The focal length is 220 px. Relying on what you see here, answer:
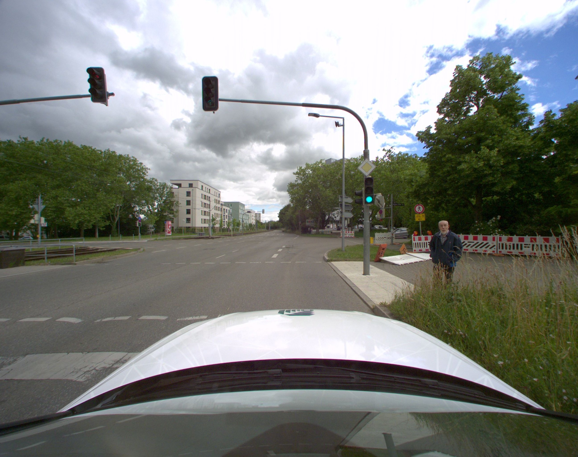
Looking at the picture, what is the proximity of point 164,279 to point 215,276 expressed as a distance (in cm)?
158

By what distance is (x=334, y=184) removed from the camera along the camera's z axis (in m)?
48.7

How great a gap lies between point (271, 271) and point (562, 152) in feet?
47.0

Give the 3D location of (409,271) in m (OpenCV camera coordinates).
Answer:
(3.92, 1.47, 7.25)

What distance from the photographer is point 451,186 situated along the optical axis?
15.6 meters

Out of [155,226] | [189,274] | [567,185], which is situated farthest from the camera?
[155,226]

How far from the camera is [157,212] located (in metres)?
58.7

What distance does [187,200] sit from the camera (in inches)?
2782

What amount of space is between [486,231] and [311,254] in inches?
408

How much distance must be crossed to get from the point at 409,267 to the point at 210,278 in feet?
23.2

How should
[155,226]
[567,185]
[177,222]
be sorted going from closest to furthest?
[567,185] < [155,226] < [177,222]

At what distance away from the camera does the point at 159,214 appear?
59648mm

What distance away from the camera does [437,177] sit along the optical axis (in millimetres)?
15206

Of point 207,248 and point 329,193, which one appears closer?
point 207,248

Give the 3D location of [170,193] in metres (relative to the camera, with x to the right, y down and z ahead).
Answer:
(-35.82, -9.81, 63.25)

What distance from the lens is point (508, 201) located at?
1375cm

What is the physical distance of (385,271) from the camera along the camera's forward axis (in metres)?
7.30

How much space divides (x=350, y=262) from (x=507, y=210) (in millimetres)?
13350

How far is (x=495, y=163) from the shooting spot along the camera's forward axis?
1102 cm

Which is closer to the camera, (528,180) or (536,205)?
(528,180)

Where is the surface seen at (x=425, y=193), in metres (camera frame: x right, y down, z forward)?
(8.90, -2.25, 14.54)

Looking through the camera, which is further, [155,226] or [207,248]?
[155,226]

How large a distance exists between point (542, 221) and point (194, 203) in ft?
246
